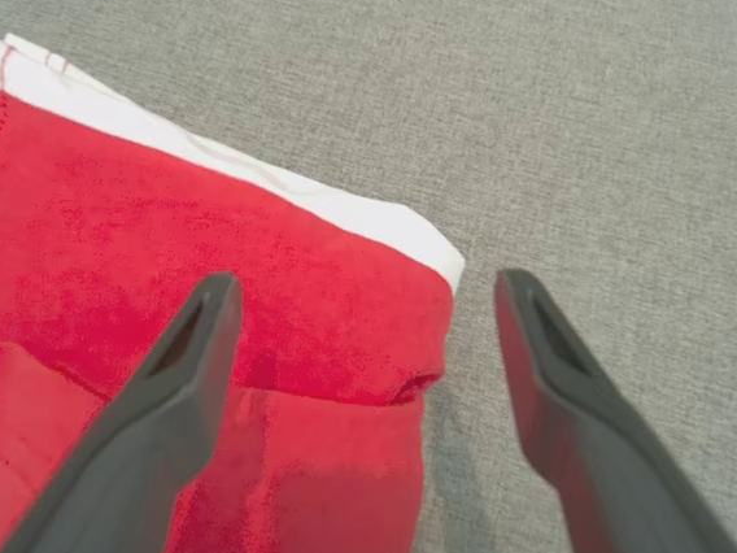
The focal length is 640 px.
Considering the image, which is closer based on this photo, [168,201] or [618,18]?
[168,201]

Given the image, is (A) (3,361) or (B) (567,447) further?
(A) (3,361)

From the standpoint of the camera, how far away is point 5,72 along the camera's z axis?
0.147 metres

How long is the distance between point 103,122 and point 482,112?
5.17 inches

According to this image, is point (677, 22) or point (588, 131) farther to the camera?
point (677, 22)

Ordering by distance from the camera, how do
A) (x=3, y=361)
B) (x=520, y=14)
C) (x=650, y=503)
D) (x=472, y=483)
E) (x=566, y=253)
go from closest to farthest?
(x=650, y=503)
(x=3, y=361)
(x=472, y=483)
(x=566, y=253)
(x=520, y=14)

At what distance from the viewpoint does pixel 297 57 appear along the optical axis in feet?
0.757

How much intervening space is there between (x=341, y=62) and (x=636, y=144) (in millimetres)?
109

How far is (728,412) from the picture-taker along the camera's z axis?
198 mm

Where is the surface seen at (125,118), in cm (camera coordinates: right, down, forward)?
(-6.0, -3.9, 15.4)

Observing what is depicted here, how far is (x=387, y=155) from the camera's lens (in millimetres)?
218

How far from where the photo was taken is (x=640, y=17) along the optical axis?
0.254 meters

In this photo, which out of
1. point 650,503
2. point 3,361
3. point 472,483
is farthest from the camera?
point 472,483

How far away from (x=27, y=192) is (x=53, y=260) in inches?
0.70

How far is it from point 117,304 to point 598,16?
0.704ft

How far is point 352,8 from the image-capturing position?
0.794 ft

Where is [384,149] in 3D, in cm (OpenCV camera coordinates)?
(0.6, -4.4, 21.9)

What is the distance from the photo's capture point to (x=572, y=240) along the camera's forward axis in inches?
8.35

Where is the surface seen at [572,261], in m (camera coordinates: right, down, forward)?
(0.066, -0.005, 0.210)

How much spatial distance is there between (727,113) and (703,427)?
11.8cm

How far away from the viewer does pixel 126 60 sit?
226 mm

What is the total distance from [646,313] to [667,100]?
86 mm

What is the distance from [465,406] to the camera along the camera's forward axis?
193 mm
